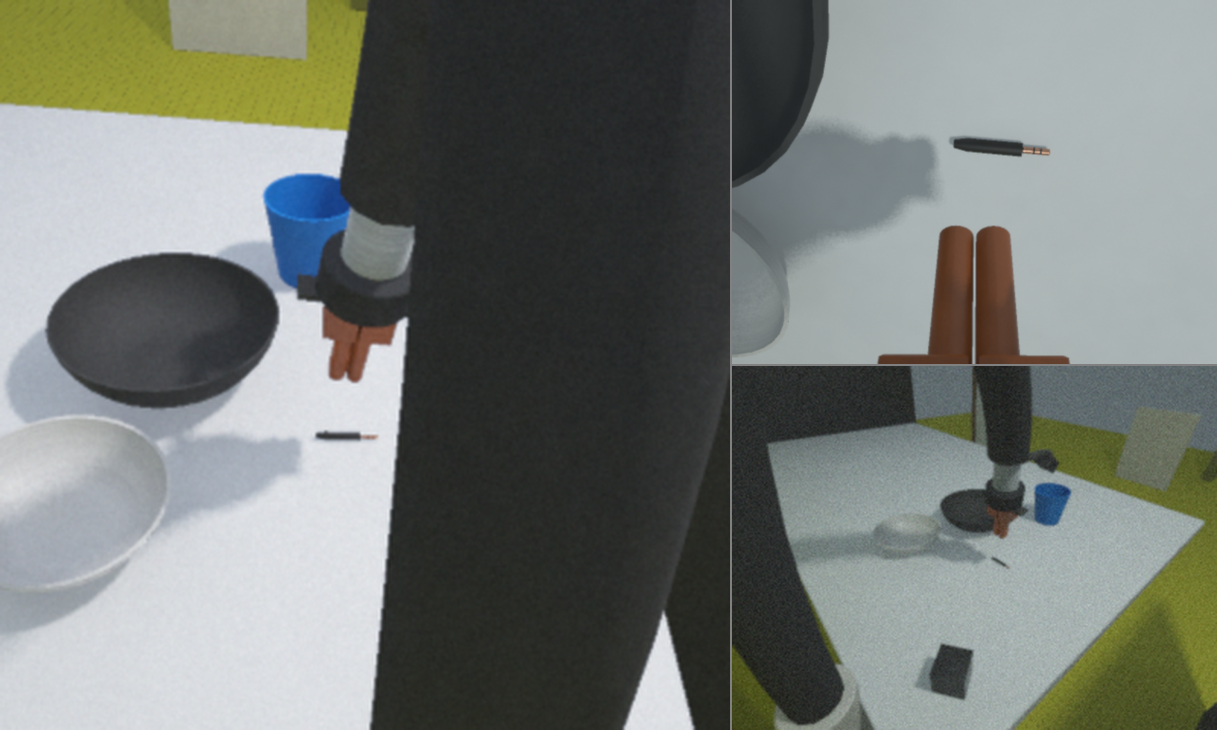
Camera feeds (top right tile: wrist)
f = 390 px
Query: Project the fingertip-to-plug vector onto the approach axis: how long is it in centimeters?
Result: 6.8
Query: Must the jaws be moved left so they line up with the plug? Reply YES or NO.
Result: NO.
